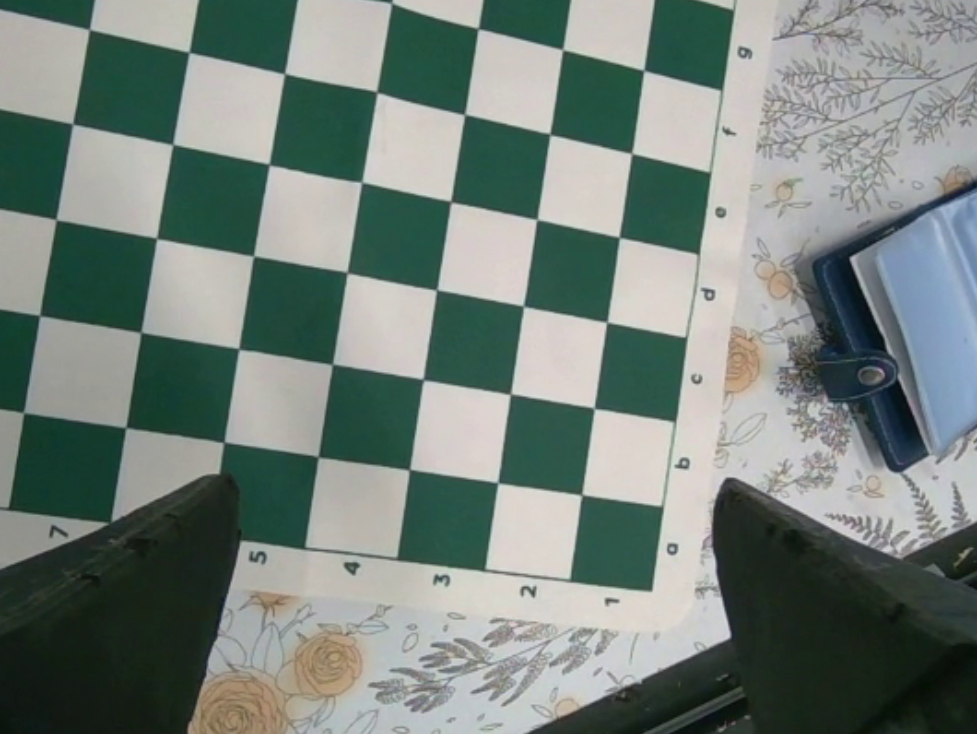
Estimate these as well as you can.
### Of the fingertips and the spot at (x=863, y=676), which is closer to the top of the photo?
The fingertips are nearer the top of the photo than the spot at (x=863, y=676).

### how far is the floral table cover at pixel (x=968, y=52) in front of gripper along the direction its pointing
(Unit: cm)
Approx. 28.4 cm.

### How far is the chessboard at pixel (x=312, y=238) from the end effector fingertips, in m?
I estimate 0.195 m.

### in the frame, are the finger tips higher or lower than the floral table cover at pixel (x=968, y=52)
In the frame, the finger tips appear lower than the floral table cover at pixel (x=968, y=52).

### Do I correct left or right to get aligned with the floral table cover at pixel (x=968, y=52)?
Hmm, right.

